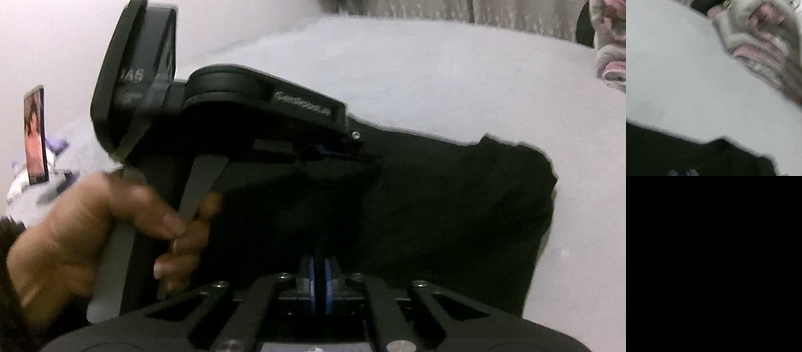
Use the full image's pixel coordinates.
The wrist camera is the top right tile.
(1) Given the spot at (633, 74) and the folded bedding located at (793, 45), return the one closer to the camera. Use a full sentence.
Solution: When the spot at (633, 74) and the folded bedding located at (793, 45) are compared by distance to the camera, the closer is the spot at (633, 74).
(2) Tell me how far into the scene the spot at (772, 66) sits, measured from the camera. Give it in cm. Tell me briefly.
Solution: The spot at (772, 66) sits 78.3 centimeters from the camera.
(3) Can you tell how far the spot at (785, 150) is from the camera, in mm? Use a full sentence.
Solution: Relative to the camera, the spot at (785, 150) sits at a depth of 376 millimeters.
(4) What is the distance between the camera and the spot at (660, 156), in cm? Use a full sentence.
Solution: The camera is separated from the spot at (660, 156) by 17.9 centimeters.
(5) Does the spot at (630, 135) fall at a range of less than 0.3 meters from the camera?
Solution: yes
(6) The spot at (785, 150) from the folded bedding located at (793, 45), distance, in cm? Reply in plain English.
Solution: Straight-line distance, the spot at (785, 150) to the folded bedding located at (793, 45): 50.2 centimeters.
